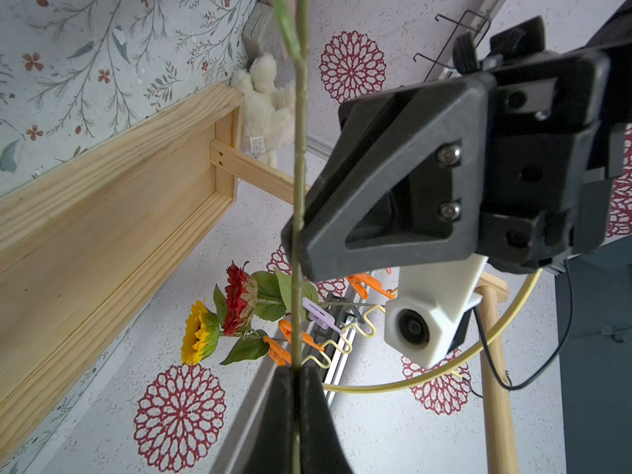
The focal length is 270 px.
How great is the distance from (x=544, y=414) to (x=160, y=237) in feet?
3.003

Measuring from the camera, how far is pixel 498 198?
117 mm

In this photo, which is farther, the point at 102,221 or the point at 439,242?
the point at 102,221

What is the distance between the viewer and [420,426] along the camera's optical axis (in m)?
0.608

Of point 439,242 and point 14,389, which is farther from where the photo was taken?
point 14,389

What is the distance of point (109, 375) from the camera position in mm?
526

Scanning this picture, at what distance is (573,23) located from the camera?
0.472 meters

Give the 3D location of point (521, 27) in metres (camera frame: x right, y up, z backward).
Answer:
(0.089, 0.085, -0.121)

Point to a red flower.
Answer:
[240,297]

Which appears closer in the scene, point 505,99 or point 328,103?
point 505,99

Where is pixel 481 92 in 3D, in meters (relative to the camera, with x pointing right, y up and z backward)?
(0.059, 0.048, -0.099)

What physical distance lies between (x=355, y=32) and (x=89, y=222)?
0.624 metres

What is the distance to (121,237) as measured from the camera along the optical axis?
0.373 meters

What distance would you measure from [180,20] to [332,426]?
0.419m

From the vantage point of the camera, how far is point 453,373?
663 millimetres

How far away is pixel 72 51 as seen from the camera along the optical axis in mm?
218

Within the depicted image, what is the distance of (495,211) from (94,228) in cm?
41.6

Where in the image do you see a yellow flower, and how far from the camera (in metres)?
(200,336), 0.413 metres

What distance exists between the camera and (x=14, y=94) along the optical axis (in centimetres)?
19.2
